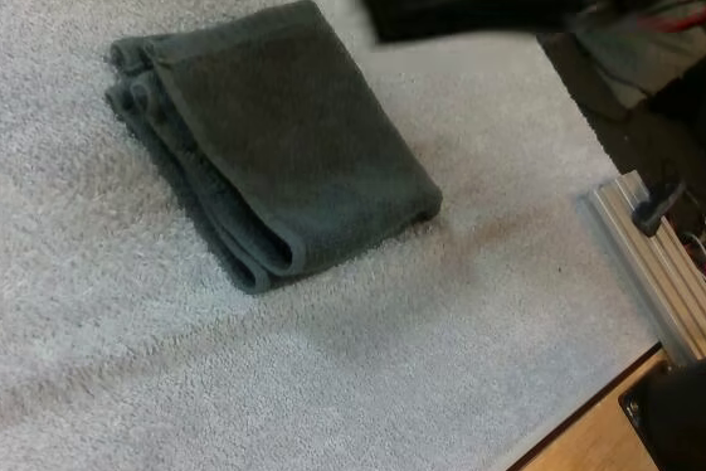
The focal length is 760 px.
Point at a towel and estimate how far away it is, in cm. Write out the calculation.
Location: (256, 112)
Edge pixels: (198, 31), (347, 257)
Size in the image = √((347 − 198)² + (257 − 31)²) = 271 px
Physical size ≈ 13.3 cm
Distance = focal length × physical size ÷ size in the image = 760 × 13.3 ÷ 271 = 37.3 cm
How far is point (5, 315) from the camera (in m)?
0.293
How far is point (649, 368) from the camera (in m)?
0.531
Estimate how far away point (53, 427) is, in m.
0.287
